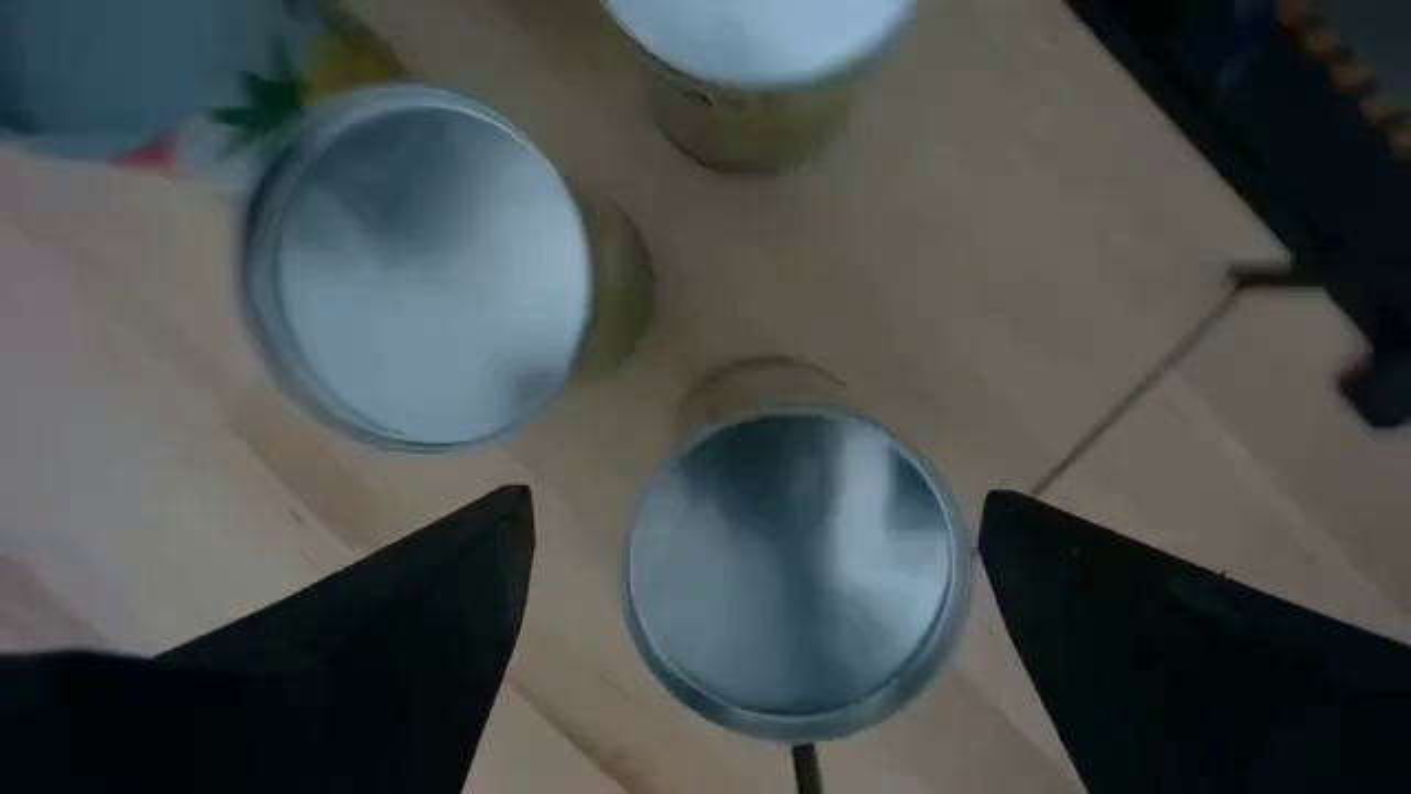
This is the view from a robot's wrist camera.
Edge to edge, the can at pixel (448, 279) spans seven centimetres.
